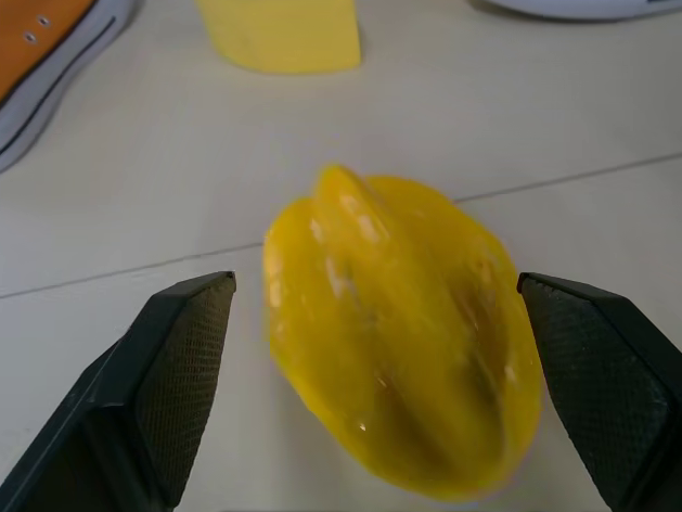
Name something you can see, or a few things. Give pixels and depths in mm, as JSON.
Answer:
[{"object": "yellow ridged starfruit", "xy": [399, 354], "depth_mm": 96}]

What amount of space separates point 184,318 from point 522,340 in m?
0.07

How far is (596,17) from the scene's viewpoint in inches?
9.89

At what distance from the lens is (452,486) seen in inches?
3.77

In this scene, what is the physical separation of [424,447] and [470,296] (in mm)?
37

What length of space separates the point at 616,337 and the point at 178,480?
0.245ft

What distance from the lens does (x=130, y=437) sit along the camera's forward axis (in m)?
0.06

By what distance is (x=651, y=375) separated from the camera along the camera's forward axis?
0.199 feet

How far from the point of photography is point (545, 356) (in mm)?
90

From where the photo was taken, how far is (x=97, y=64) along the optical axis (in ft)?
1.07

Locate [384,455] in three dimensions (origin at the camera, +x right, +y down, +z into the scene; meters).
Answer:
(0.010, 0.046, 0.097)

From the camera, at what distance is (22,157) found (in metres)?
0.26

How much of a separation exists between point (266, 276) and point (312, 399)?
38 millimetres

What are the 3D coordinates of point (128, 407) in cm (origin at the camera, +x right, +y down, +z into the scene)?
(-2.8, 2.0, 5.7)

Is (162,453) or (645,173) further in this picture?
(645,173)

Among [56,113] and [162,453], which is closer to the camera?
[162,453]

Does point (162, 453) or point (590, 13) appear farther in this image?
point (590, 13)

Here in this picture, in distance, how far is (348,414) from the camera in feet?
0.33
